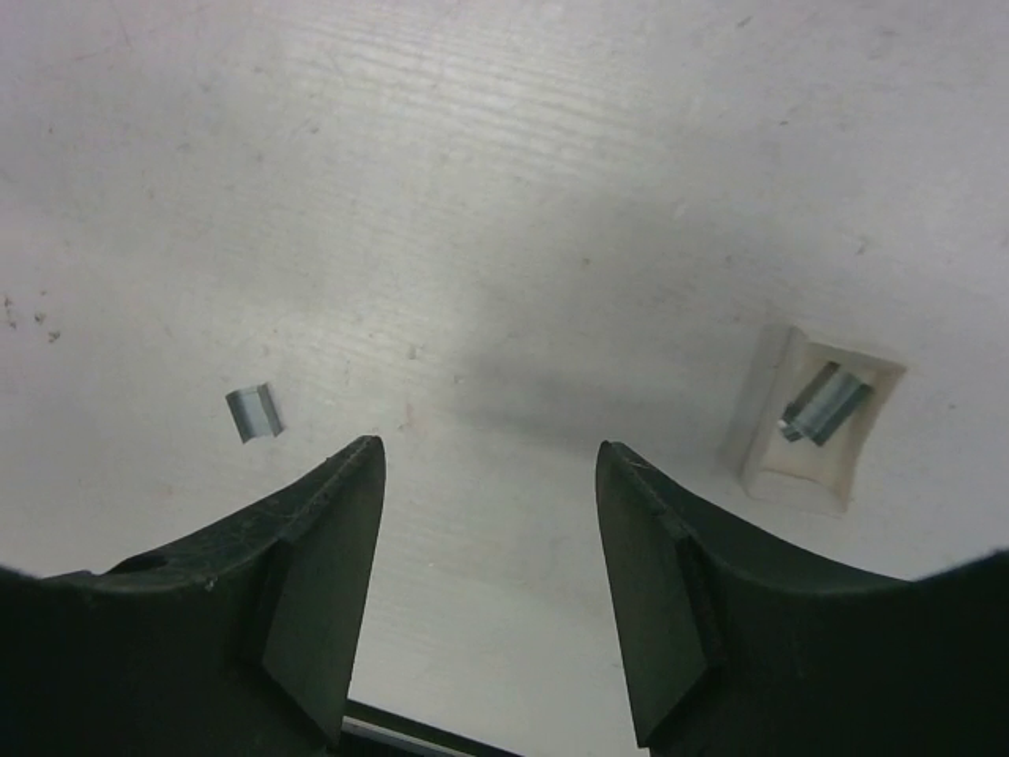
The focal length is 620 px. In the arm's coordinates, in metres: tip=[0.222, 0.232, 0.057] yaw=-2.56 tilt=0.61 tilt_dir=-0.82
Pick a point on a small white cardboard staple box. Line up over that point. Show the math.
Small white cardboard staple box: pixel (800, 473)
Spot straight below the gripper: (512, 389)
Gap right in the picture: about 0.093 m
Gap up in the picture: about -0.024 m
Picture right, in the arm's axes = (cos(yaw), sin(yaw)) = (cos(-2.56), sin(-2.56)) = (-0.836, -0.549)
Picture up, in the arm's axes = (-sin(yaw), cos(yaw)) = (0.549, -0.836)
Move = gap right * picture right + gap up * picture up = 0.093 * (-0.836, -0.549) + (-0.024) * (0.549, -0.836) = (-0.091, -0.031) m
Goal = tip + move = (0.222, 0.232) + (-0.091, -0.031) = (0.131, 0.201) m
Length of the move = sqrt((-0.091)^2 + (-0.031)^2) = 0.096 m
Already lined up (within 0.02 m)? 0.096 >= 0.02, so no
